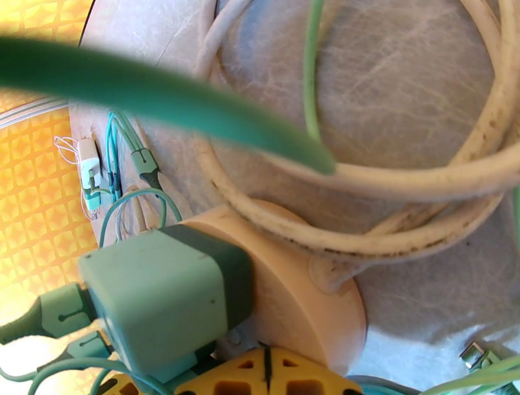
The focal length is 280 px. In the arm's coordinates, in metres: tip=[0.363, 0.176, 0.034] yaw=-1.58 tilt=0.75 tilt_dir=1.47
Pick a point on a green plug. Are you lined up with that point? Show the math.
Green plug: at (64, 310)
Spot straight below the gripper: (320, 309)
Gap right in the image ≈ -0.034 m
Gap up in the image ≈ 0.031 m
Image right, in the arm's axes = (cos(yaw), sin(yaw)) = (cos(-1.58), sin(-1.58)) = (-0.009, -1.000)
Image up, in the arm's axes = (-sin(yaw), cos(yaw)) = (1.000, -0.009)
Move = gap right * image right + gap up * image up = -0.034 * (-0.009, -1.000) + 0.031 * (1.000, -0.009) = (0.031, 0.034) m
Goal = tip + move = (0.363, 0.176) + (0.031, 0.034) = (0.394, 0.210) m
Distance to move = sqrt(0.031^2 + 0.034^2) = 0.046 m
Lined up (within 0.02 m)? 0.046 >= 0.02, so no
